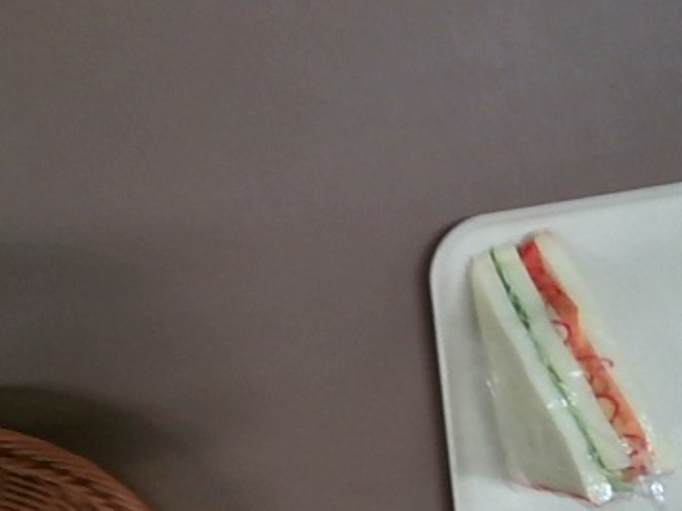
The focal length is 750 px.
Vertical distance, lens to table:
412 mm
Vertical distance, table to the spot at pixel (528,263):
17 mm
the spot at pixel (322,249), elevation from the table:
0 mm
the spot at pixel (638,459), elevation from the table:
104 mm
